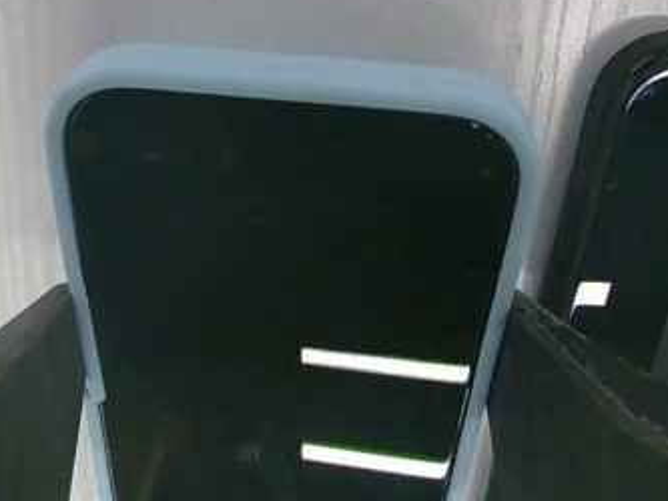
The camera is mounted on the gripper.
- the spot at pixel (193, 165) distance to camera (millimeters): 117
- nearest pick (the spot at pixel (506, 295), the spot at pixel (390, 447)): spot at pixel (506, 295)
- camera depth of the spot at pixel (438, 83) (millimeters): 112
